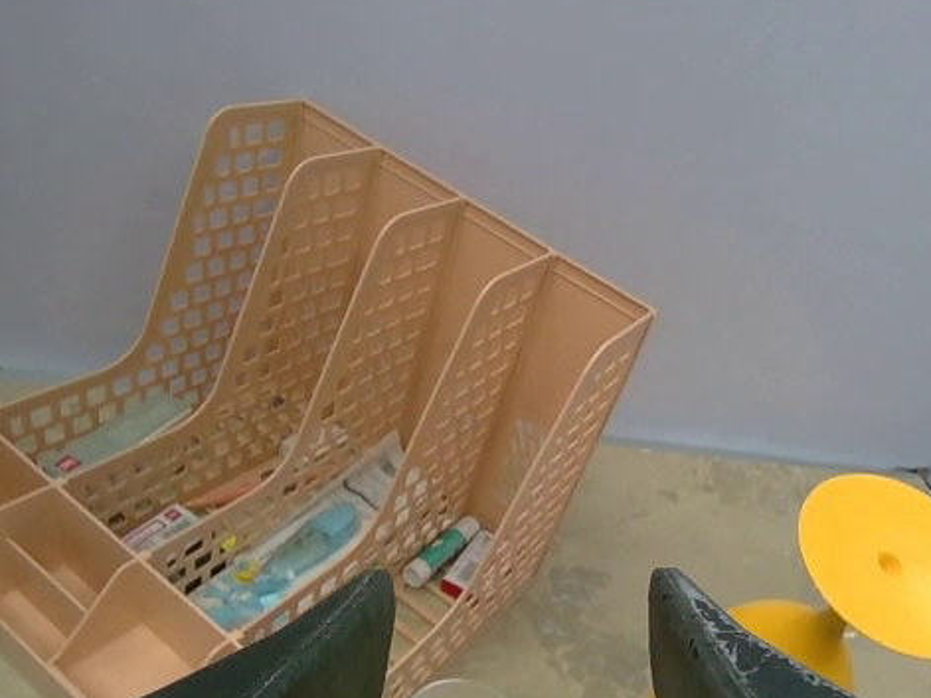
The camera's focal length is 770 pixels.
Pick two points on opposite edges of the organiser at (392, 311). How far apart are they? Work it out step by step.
True span ≈ 40.5 cm
Edge pixels: (52, 694), (496, 216)
Apparent span = √((496 - 52)² + (694 - 216)²) = 652 px
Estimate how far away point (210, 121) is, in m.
0.52
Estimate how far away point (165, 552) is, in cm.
47.7
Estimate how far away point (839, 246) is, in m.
0.77
